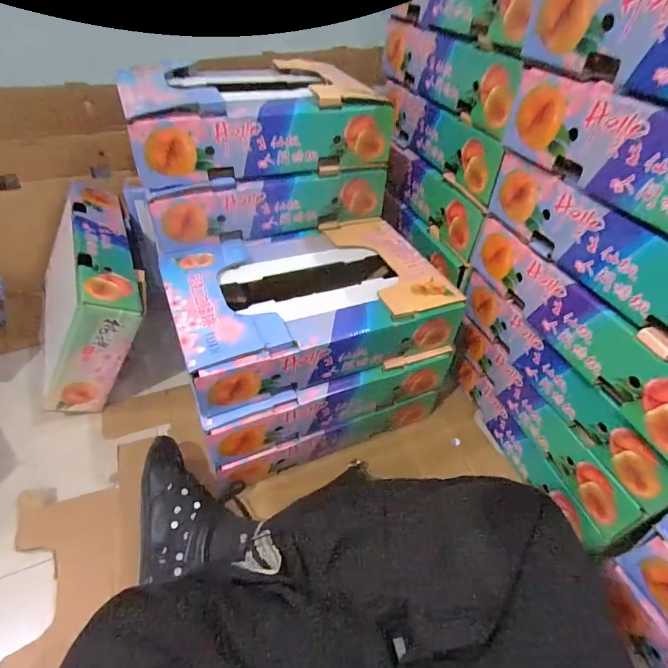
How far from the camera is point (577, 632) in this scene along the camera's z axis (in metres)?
0.41

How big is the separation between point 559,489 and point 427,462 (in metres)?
0.21

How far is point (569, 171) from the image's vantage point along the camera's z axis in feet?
1.53

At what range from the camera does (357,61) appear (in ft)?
3.12

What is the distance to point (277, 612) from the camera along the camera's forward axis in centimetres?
46.1

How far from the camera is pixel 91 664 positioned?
385 mm

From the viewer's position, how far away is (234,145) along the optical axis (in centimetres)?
59.4

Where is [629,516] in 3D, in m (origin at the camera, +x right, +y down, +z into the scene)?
(0.374, 0.231, 0.523)

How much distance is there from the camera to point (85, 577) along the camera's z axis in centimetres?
56.8

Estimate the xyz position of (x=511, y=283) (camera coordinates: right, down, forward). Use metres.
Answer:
(0.260, -0.074, 0.606)

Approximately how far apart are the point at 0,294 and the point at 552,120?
102.0cm

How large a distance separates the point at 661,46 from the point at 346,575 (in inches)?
24.21

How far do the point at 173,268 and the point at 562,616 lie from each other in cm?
64.3

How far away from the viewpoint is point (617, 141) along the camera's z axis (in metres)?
0.41

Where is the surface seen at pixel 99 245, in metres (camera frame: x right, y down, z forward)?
(-0.411, -0.155, 0.725)

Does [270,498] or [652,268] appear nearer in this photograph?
[652,268]

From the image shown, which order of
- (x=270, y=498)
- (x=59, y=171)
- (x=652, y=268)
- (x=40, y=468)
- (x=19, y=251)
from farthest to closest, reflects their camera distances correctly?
1. (x=19, y=251)
2. (x=59, y=171)
3. (x=40, y=468)
4. (x=270, y=498)
5. (x=652, y=268)

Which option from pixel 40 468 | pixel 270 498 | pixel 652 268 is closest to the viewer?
pixel 652 268

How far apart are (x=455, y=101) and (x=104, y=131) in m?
0.71

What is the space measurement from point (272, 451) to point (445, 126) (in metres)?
0.60

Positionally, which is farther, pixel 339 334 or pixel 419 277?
pixel 419 277

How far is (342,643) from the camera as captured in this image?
451mm
